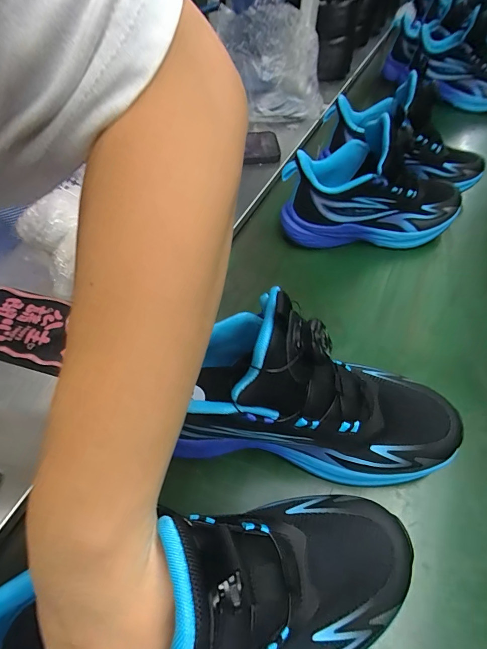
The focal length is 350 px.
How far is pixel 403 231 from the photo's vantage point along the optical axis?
1.490ft

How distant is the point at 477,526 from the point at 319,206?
353mm

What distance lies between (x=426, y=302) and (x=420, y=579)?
0.284m

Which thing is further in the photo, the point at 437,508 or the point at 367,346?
the point at 367,346

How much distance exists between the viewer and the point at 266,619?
7.26 inches

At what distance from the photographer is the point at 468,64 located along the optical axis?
2.439 ft

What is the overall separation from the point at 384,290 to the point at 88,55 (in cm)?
38.5

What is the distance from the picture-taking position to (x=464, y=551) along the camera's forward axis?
0.270 m

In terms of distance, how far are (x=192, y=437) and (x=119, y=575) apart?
0.144m

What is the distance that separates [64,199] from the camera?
402 mm

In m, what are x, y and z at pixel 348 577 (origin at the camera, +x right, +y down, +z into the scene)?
(0.066, 0.159, 0.219)

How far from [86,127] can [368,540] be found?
10.89 inches

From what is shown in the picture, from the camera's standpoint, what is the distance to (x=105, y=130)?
0.126 meters

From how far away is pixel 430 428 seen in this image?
0.883 feet

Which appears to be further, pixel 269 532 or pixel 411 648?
pixel 411 648

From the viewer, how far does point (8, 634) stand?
0.218 m

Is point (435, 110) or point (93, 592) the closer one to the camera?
point (93, 592)

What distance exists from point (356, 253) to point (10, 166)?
410mm

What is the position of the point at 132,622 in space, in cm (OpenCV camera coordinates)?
(-4.4, 11.8, 13.8)

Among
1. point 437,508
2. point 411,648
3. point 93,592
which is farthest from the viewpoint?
point 437,508

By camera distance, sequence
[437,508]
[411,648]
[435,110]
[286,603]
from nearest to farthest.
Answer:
[286,603] < [411,648] < [437,508] < [435,110]

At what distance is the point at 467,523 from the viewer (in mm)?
281

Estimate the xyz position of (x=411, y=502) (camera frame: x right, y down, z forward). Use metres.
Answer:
(0.140, 0.149, 0.291)
